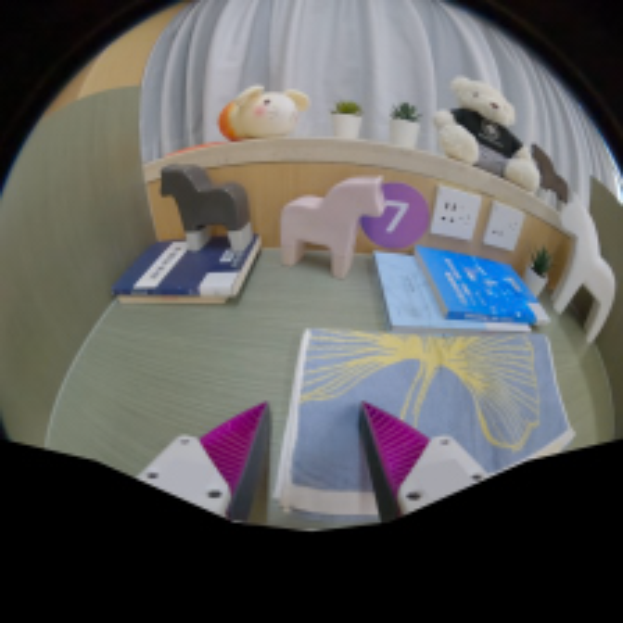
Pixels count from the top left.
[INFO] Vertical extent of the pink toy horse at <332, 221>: 5.6 inches
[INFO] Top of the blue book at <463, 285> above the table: 1.1 inches
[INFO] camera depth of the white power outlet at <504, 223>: 12.4 inches
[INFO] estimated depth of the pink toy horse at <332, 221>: 11.9 inches
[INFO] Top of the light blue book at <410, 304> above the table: 0.6 inches
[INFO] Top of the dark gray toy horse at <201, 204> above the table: 6.8 inches
